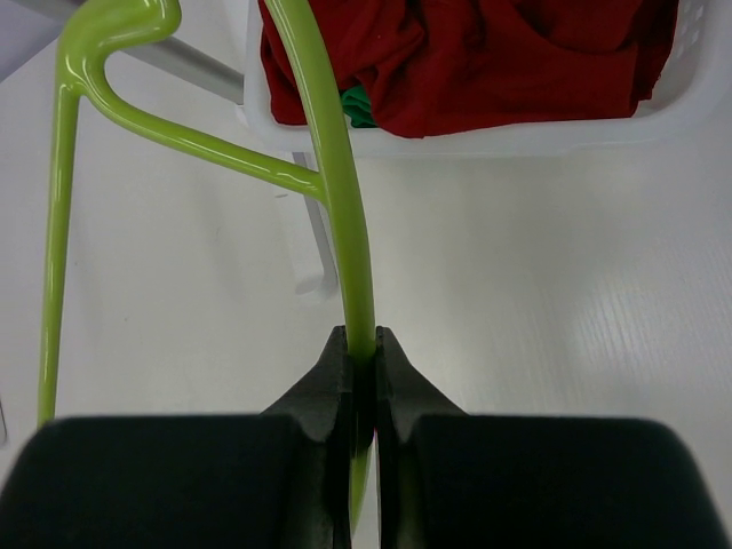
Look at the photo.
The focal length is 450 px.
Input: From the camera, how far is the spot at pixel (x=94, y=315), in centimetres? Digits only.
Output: 51.5
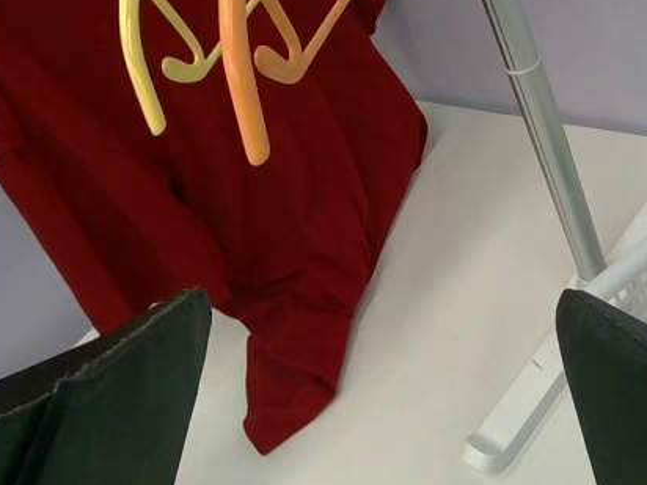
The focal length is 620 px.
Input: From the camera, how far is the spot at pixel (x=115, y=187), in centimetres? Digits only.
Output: 53.8
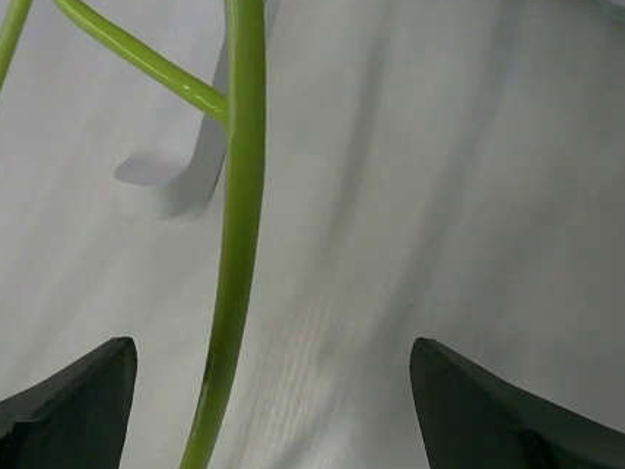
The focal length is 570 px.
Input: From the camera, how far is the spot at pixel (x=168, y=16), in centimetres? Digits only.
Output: 24.8
